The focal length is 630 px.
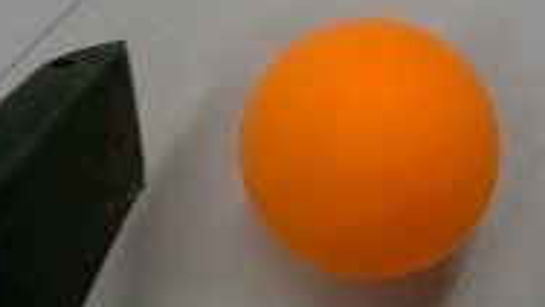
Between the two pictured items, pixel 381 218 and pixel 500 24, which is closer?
pixel 381 218

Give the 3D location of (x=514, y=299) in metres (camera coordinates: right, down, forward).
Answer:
(0.044, 0.027, 0.111)

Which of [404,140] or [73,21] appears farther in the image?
[73,21]

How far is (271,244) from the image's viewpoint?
4.48 inches

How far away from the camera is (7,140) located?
0.071 m

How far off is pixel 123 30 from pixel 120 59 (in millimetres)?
37

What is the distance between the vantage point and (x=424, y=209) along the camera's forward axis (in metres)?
0.083

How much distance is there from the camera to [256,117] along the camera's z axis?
89 mm

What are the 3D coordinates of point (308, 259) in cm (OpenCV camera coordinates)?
(0.6, 1.5, 9.2)

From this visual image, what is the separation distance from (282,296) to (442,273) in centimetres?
2.9

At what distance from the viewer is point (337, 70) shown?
0.083 m

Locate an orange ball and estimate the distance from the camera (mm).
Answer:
[372, 146], 80 mm

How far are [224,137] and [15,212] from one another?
5.5 centimetres

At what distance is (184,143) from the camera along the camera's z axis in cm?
11.9

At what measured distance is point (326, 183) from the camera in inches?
3.24

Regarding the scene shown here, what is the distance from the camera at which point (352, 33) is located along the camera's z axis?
87 mm

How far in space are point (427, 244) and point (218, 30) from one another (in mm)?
63
